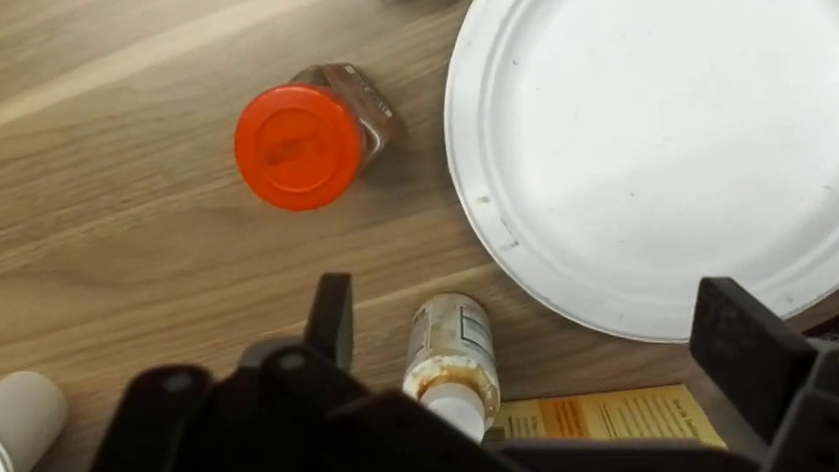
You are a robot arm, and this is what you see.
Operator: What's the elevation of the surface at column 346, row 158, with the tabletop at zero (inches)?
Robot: 4.2
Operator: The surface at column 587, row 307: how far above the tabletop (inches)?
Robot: 0.7
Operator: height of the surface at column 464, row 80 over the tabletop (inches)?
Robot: 0.7
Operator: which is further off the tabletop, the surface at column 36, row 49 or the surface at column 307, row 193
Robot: surface at column 307, row 193
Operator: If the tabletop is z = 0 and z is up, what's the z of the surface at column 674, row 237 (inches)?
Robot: 0.0
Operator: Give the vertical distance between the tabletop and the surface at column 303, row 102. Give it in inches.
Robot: 4.2
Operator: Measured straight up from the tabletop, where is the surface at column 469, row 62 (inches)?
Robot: 0.7
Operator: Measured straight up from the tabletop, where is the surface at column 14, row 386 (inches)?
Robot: 0.7
